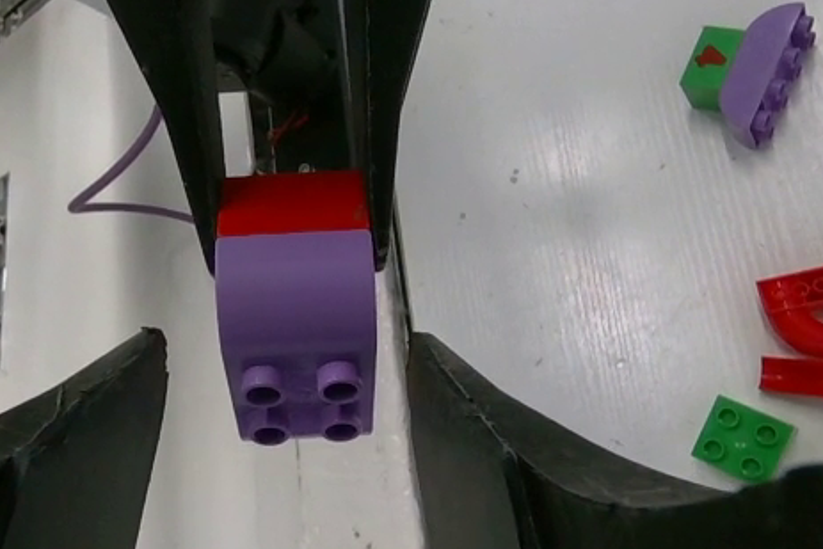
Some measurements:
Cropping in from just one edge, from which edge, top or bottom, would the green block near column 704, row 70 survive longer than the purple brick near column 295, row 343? bottom
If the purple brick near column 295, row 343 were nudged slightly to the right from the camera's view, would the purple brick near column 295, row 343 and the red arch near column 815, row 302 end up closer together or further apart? closer together
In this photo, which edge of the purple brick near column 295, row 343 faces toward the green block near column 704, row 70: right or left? right
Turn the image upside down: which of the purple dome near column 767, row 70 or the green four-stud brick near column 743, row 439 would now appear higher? the green four-stud brick
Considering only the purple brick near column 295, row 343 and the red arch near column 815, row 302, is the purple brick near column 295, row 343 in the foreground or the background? the foreground
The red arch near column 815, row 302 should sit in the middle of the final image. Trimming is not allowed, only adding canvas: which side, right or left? right
